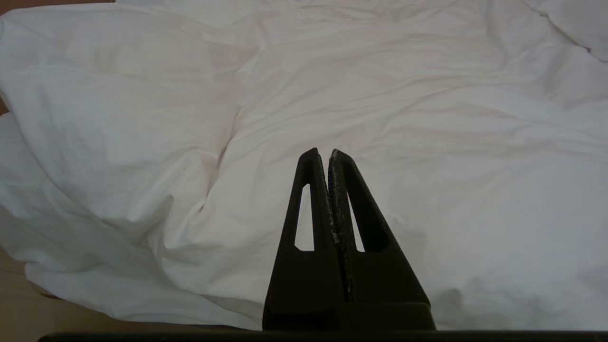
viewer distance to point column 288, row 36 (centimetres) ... 71.0
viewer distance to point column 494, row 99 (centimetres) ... 49.9
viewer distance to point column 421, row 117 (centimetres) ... 47.5
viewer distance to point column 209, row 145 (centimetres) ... 39.2
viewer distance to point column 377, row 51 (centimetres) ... 68.1
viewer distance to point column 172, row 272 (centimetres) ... 37.3
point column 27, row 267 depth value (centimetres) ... 61.1
